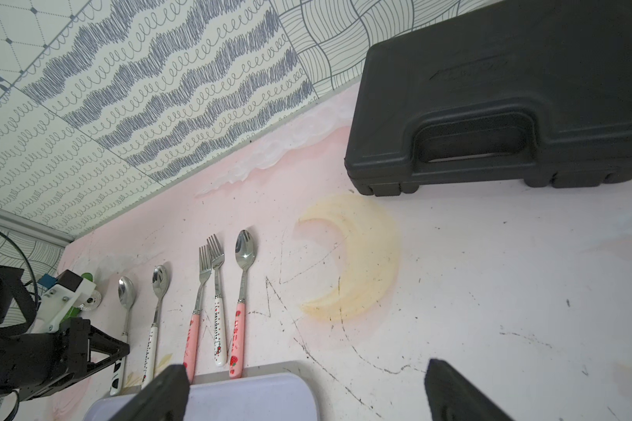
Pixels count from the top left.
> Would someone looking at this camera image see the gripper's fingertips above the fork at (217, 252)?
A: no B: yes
A
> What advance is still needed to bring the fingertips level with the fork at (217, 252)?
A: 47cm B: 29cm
B
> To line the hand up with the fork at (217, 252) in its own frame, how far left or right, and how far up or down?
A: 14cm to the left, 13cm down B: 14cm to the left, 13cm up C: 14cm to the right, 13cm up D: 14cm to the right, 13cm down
A
